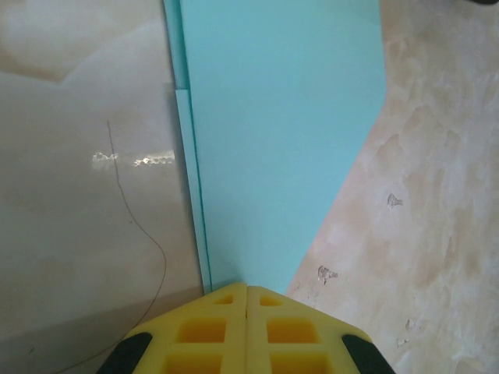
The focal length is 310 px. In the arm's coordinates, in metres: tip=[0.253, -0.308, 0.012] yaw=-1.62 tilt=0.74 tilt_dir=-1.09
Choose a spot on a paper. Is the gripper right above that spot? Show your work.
Paper: at (281, 140)
Spot straight below the gripper: (242, 298)
Gap right in the picture ≈ 0.017 m
Gap up in the picture ≈ 0.050 m
Picture right, in the arm's axes = (cos(yaw), sin(yaw)) = (cos(-1.62), sin(-1.62)) = (-0.049, -0.999)
Picture up, in the arm's axes = (-sin(yaw), cos(yaw)) = (0.999, -0.049)
Move = gap right × picture right + gap up × picture up = 0.017 × (-0.049, -0.999) + 0.050 × (0.999, -0.049) = (0.049, -0.019) m
New position = tip + move = (0.253, -0.308) + (0.049, -0.019) = (0.302, -0.327) m
Length of the move = √(0.049² + (-0.019)²) = 0.053 m
Lined up (within 0.02 m)? 0.053 ≥ 0.02, so no
